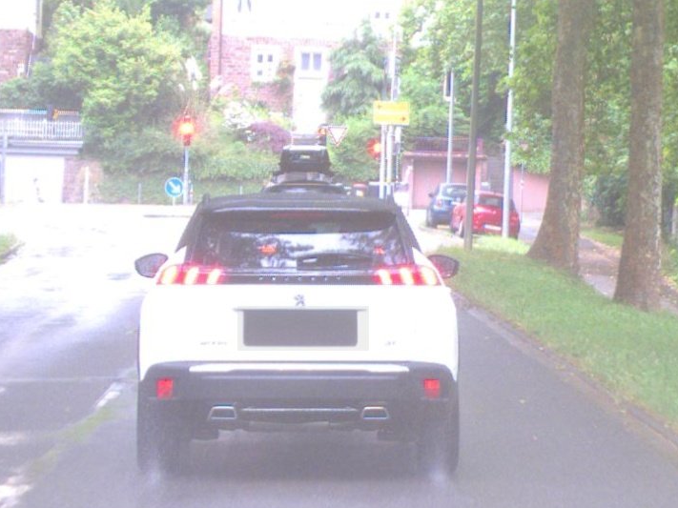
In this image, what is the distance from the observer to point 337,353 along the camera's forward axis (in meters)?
16.9

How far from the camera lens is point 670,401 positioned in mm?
23169

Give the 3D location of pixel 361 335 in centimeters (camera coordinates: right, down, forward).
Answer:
(12, 42, 1686)

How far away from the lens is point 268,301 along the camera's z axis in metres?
16.9

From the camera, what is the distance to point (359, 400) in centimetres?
1688

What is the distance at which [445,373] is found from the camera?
1686 centimetres

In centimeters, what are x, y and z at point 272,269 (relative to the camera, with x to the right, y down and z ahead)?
(-34, 8, 1690)

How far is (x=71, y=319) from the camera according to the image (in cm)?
1690

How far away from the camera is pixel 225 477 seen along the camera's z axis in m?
17.1

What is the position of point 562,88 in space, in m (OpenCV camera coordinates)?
(4.30, -3.19, 63.07)

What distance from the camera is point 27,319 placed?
1686cm

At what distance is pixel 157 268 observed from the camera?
19291 mm
